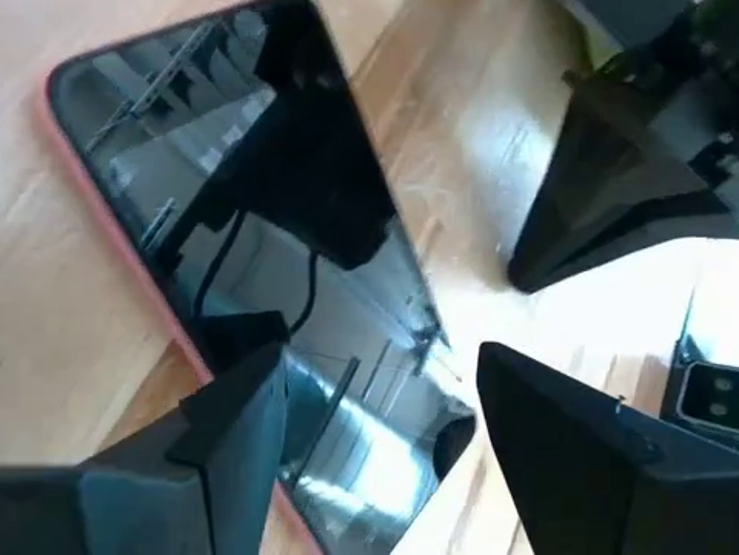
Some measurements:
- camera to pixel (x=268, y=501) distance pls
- 0.089m
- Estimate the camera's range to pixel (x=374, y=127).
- 0.155m
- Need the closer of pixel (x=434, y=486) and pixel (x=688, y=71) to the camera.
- pixel (x=688, y=71)
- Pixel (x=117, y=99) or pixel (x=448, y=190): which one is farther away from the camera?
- pixel (x=448, y=190)
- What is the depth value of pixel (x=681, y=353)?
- 0.353m
